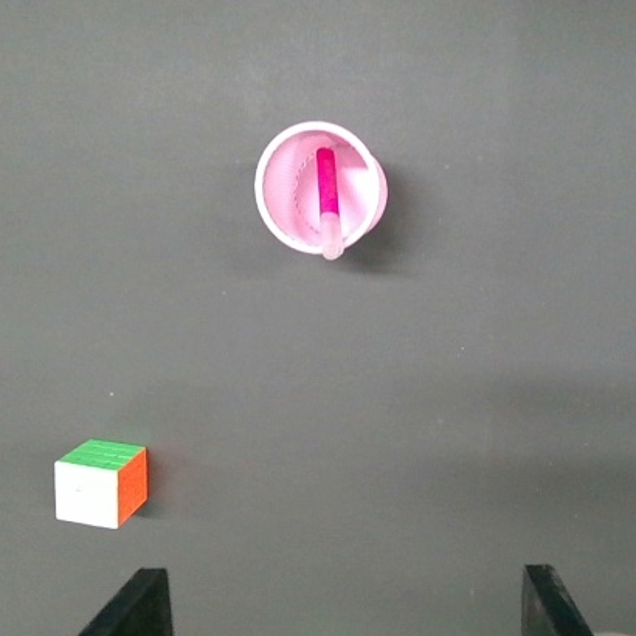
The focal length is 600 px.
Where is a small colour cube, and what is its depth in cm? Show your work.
Location: (100, 480)
Edges: (100, 441), (100, 526)
Apparent size = 526 - 441 = 85 px
True size ≈ 8.4 cm
Depth = focal length × true size / apparent size = 600 × 8.4 / 85 = 59.3 cm
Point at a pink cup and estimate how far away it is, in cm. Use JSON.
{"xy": [286, 190], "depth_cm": 48.5}
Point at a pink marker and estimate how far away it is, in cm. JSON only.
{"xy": [324, 155], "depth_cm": 47.3}
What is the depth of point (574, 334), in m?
0.531
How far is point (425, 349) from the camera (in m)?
0.549
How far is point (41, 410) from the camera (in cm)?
60.5
